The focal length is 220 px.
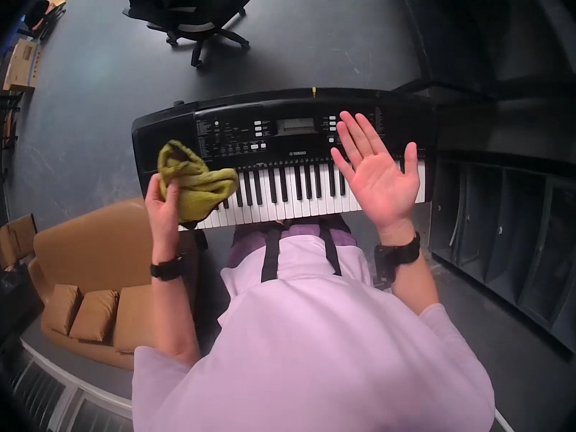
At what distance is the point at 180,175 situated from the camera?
14.07 inches

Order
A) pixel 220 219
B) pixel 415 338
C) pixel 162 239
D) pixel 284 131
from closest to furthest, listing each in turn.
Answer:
pixel 415 338
pixel 162 239
pixel 284 131
pixel 220 219

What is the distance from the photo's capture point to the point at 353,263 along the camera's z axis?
0.488 meters

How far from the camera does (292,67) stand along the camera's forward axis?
125.6cm

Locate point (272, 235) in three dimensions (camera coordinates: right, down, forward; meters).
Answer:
(-0.042, 0.052, 0.588)

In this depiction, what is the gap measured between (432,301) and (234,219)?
525 mm

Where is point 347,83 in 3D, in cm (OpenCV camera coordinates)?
(42.0, -95.4, 134.5)

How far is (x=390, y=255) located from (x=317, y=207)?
31.8 centimetres

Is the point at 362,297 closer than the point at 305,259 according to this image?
Yes

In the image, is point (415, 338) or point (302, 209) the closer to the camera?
point (415, 338)

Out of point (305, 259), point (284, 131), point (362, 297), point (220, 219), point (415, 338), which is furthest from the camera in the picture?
point (220, 219)

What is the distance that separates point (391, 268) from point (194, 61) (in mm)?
1653

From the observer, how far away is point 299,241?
0.528 meters

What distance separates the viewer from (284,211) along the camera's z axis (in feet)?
1.990

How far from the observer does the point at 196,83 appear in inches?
48.19

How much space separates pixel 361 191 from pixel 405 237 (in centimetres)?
10.9

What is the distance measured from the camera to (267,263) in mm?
465

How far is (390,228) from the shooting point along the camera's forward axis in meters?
0.331

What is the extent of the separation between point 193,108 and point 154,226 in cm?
33.2

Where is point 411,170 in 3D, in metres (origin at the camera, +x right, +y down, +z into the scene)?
(0.188, -0.070, 0.296)

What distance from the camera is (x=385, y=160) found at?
31.6 centimetres

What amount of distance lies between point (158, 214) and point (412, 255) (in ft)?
1.492
